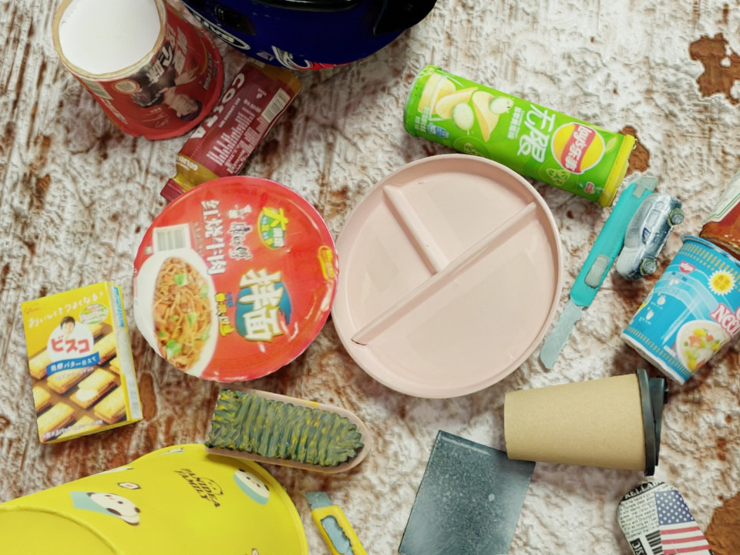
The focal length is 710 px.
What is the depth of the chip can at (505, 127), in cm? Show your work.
Edges: (407, 97), (624, 173)
Real span parallel to the image plane ≈ 22.2 cm
Span in the image = √((624 - 407)² + (173 - 97)²) = 230 px
Distance from the camera = focal length · real span / span in the image = 710 · 22.2 / 230 = 68.5 cm
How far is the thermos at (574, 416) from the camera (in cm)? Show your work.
Edges: (504, 406), (660, 424)
Real span parallel to the image plane ≈ 14.0 cm
Span in the image = √((660 - 504)² + (424 - 406)²) = 157 px
Distance from the camera = focal length · real span / span in the image = 710 · 14.0 / 157 = 63.3 cm
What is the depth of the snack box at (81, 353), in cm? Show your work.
Edges: (68, 290), (91, 433)
Real span parallel to the image plane ≈ 14.1 cm
Span in the image = √((91 - 68)² + (433 - 290)²) = 145 px
Distance from the camera = focal length · real span / span in the image = 710 · 14.1 / 145 = 69.0 cm
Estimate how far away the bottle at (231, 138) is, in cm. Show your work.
Edges: (272, 65), (170, 201)
Real span parallel to the image plane ≈ 16.9 cm
Span in the image = √((272 - 170)² + (201 - 65)²) = 170 px
Distance from the camera = focal length · real span / span in the image = 710 · 16.9 / 170 = 70.6 cm
